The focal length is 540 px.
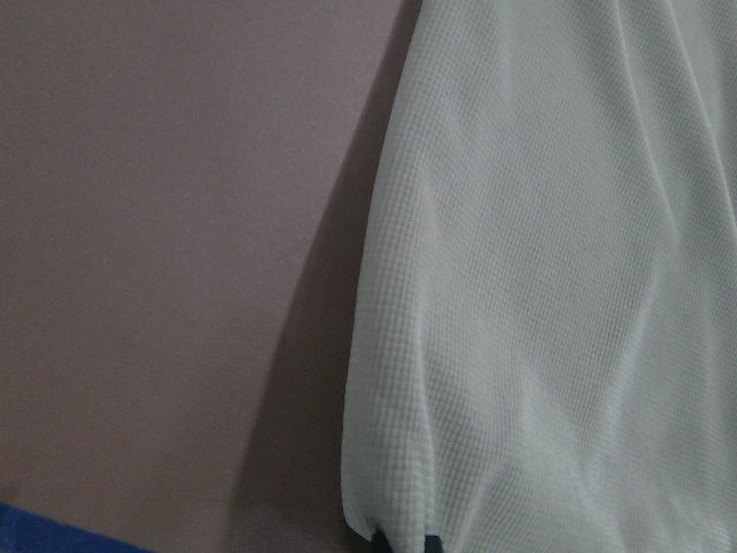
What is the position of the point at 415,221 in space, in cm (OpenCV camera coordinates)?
(1.5, -1.9, 17.7)

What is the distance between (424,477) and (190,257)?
0.089 m

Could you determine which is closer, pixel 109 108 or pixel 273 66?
pixel 109 108

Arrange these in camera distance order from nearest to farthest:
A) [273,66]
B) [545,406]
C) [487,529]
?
[273,66] < [487,529] < [545,406]

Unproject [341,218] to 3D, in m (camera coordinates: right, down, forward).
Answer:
(-0.009, -0.020, 0.174)

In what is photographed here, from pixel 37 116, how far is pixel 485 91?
149 millimetres

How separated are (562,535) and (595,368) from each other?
0.068 metres

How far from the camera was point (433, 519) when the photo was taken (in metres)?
0.161

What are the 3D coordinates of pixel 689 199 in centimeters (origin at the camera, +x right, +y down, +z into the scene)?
(16.0, -4.0, 26.6)

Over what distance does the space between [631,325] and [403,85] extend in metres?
0.148

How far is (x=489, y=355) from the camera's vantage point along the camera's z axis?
0.198 meters

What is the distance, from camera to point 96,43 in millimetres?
141

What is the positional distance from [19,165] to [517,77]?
6.90 inches

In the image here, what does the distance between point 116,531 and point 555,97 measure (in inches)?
8.64

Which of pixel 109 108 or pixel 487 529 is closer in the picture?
pixel 109 108

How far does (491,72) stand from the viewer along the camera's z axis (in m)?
0.207

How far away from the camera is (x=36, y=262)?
0.132m

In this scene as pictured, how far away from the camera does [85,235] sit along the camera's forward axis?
137mm

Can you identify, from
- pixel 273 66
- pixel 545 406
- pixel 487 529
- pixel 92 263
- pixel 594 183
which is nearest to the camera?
pixel 92 263

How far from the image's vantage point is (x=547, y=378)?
0.214 meters

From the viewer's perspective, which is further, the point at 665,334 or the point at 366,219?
the point at 665,334

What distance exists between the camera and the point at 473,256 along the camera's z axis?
200 millimetres

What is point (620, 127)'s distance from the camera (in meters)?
0.244
